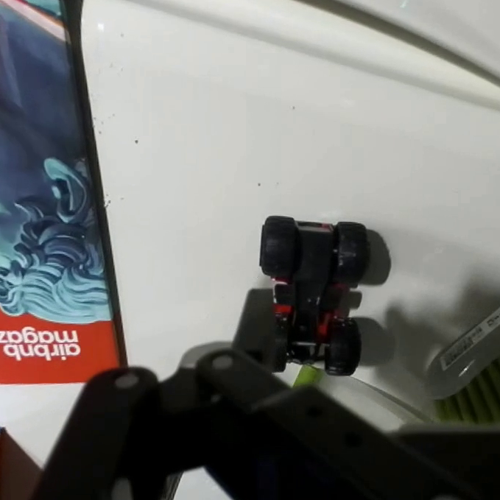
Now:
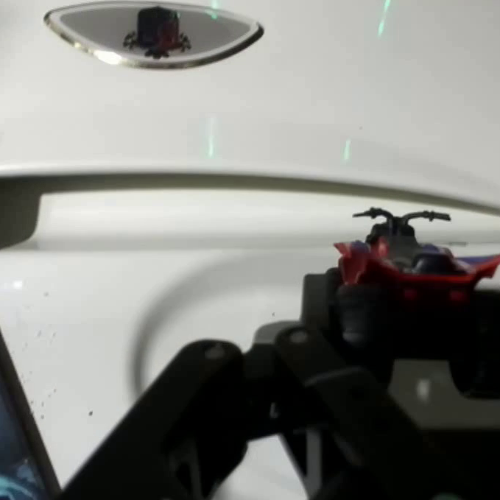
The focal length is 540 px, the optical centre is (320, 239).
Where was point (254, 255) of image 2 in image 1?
[291, 52]
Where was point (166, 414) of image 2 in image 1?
on the gripper
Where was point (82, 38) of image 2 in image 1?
out of view
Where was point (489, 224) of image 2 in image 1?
[492, 91]
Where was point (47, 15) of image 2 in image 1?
out of view
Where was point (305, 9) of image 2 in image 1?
out of view
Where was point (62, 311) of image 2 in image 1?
[132, 52]
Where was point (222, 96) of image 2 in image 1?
out of view
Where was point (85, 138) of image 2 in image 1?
out of view
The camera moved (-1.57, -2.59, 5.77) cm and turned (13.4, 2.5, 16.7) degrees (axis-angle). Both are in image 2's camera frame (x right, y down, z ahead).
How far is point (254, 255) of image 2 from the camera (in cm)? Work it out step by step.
Match in image 1: (291, 52)
Lens distortion: small
With the camera's turn undone = (291, 52) rotated by (-13.4, -2.5, -16.7) degrees = (237, 201)
Shift in y = 201 - 255 = -54 px
Pixels from centre = 201 - 239 = -38 px
Depth = (focal length * move down - pixels from centre * move ahead) / shift = (540 * (-2.59) - (-38) * 5.77) / (-54) = (-1398.6 - (-219.26)) / (-54) = -1179.34 / (-54) = 21.8 cm
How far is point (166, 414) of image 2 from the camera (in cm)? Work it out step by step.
Match in image 1: it moves with the camera, so can't triangulate
Depth by eye: about 9.5 cm
